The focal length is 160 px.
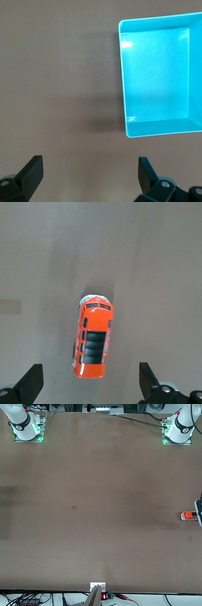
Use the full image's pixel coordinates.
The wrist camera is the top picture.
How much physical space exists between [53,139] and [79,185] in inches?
8.06

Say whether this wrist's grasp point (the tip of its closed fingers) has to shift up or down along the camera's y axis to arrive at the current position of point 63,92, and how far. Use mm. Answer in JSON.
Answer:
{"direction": "up", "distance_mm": 89}

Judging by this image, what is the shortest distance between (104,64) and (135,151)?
0.33m

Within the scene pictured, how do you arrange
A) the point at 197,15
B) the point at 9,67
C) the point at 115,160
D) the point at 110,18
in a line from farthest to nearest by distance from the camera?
the point at 115,160
the point at 9,67
the point at 110,18
the point at 197,15

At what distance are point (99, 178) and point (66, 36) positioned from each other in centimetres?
51.6

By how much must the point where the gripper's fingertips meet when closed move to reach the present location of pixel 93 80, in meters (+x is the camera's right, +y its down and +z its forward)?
(-0.015, -0.129, 0.373)

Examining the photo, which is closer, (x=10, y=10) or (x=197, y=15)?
(x=197, y=15)

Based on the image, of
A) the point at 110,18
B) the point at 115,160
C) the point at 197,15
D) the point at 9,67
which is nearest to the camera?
the point at 197,15

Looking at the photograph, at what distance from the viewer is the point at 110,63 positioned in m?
0.53

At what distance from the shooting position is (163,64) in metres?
0.52

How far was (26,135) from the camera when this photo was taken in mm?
578

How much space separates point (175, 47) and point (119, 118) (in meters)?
0.29

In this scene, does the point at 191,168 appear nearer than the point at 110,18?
No

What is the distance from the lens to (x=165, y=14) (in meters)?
0.50

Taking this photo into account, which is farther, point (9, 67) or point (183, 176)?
point (183, 176)

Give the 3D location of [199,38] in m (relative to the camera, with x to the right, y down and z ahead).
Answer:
(0.284, -0.179, 0.462)

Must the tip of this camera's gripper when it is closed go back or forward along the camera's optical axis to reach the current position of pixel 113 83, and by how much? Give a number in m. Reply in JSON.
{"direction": "forward", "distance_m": 0.374}

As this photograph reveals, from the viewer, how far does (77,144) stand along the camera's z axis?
1.905 feet

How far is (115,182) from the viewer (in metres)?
0.61

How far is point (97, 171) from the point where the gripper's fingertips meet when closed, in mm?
482

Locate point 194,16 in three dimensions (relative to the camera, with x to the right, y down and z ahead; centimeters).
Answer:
(23.9, -21.5, 41.1)

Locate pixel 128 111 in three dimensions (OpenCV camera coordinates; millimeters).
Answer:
(94, 34, 554)

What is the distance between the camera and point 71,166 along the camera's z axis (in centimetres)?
59.8

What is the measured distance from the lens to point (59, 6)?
1.627ft

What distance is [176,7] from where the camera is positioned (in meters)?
0.49

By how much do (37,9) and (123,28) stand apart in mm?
270

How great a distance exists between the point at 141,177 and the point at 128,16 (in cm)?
49.0
